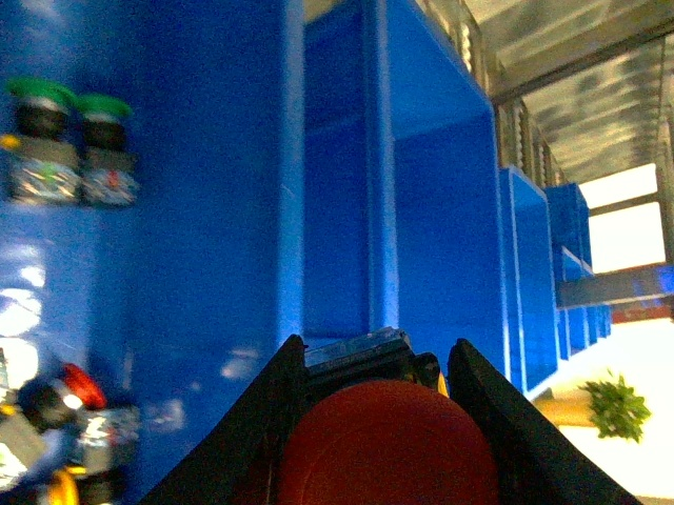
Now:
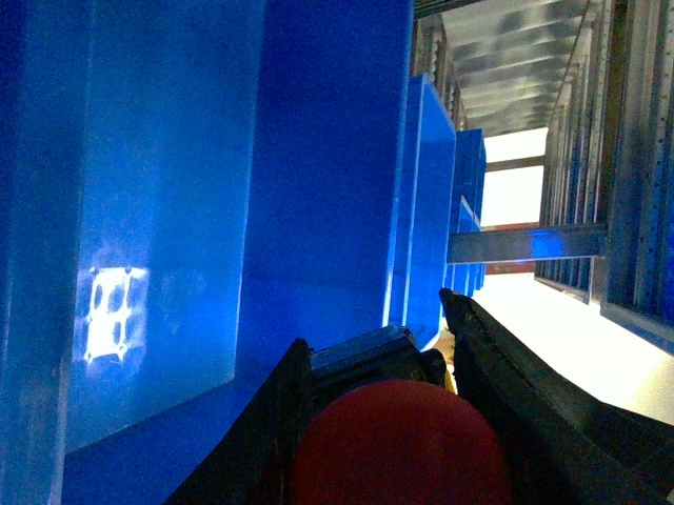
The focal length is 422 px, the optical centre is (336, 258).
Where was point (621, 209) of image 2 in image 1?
out of view
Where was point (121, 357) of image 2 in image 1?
hidden
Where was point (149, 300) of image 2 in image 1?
hidden
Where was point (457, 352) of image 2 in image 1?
on the gripper
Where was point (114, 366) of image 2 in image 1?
hidden
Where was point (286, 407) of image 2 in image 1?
on the gripper
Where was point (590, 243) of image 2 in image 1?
out of view
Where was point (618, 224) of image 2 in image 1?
out of view
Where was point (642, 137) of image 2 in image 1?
out of view
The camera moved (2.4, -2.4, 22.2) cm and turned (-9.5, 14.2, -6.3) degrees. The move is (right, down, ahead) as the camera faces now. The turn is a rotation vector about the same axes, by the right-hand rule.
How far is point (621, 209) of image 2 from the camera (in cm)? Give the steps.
In image 1: out of view, so can't triangulate
Estimated depth ≈ 83.0 cm
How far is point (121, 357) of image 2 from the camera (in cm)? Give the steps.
In image 1: hidden, so can't triangulate
Estimated depth ≈ 34.0 cm
